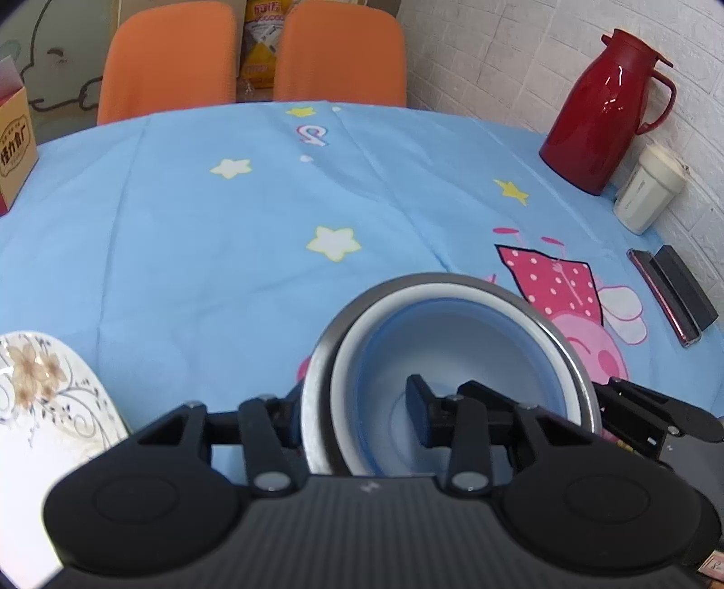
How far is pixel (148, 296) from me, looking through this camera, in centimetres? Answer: Its depth is about 17.7 cm.
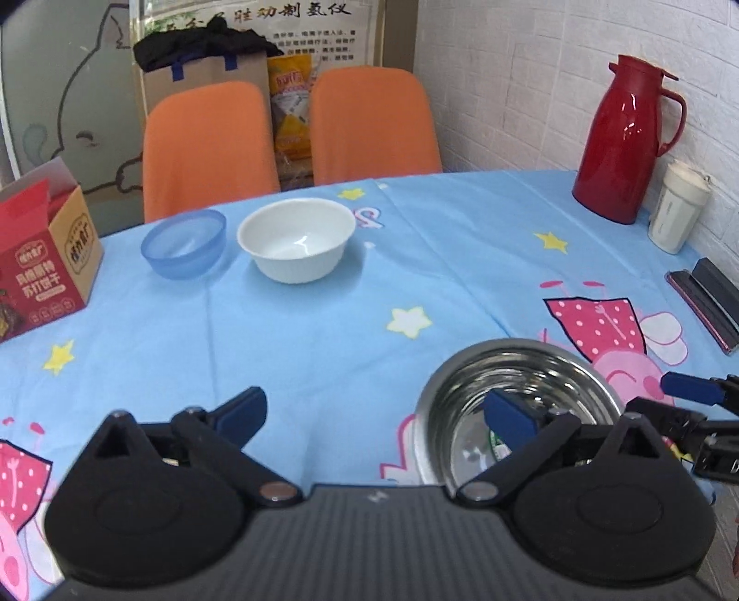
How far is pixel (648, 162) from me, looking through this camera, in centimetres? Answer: Its depth is about 40.6 cm.
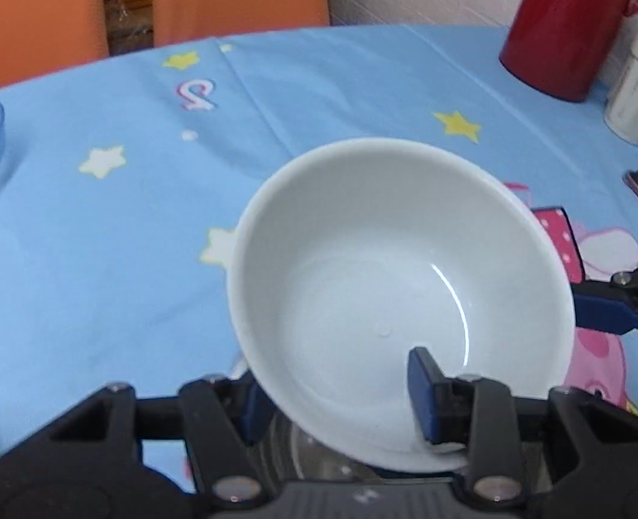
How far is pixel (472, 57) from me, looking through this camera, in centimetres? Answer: Its depth is about 50.8 cm.
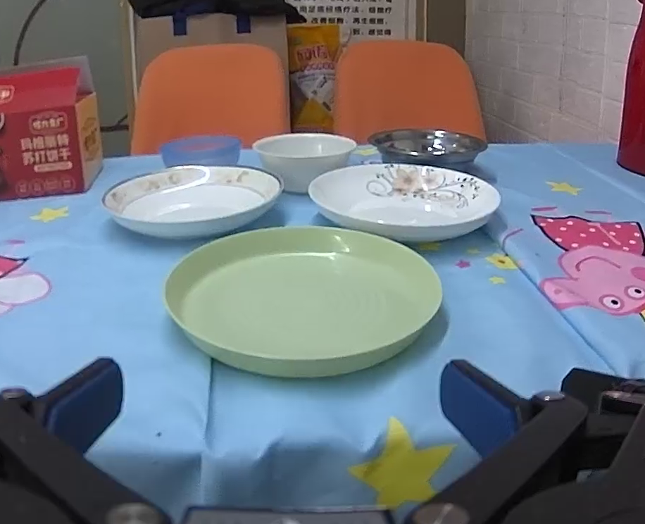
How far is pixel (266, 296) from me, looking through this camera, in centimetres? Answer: Its depth is about 35.8 cm.
